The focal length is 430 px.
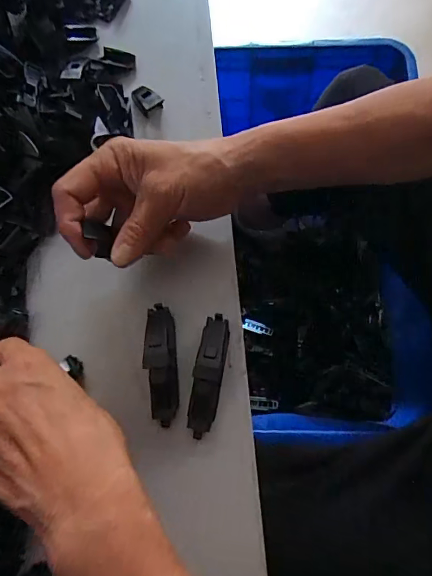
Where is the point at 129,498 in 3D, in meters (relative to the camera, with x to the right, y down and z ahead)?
(-0.041, 0.099, 0.214)

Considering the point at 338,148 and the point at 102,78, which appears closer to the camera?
the point at 338,148

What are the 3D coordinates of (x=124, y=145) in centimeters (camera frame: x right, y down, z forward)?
(-5.8, -9.1, 26.6)

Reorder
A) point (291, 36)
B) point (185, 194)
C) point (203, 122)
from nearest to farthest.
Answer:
point (185, 194) → point (203, 122) → point (291, 36)

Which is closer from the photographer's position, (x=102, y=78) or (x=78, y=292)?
(x=78, y=292)

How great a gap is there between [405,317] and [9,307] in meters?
0.56

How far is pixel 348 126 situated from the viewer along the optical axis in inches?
11.18

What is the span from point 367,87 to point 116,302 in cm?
35.5

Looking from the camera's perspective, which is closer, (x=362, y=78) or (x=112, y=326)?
(x=112, y=326)

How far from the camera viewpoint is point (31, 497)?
214 mm

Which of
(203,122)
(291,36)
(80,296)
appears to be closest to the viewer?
(80,296)

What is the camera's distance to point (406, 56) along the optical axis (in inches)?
24.76

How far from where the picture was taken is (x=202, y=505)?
0.30 meters

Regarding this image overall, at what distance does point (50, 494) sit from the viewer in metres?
0.21

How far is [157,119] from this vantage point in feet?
1.20

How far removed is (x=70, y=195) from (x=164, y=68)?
0.18 m

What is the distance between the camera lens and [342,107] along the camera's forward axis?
0.29 m

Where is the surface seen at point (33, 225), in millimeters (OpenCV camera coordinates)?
(-143, -51, 339)

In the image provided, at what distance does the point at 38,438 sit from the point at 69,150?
222mm

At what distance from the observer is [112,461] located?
0.22m

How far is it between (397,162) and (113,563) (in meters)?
0.30

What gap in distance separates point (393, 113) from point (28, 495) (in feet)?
1.02

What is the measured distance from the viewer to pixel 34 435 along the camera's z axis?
223 mm
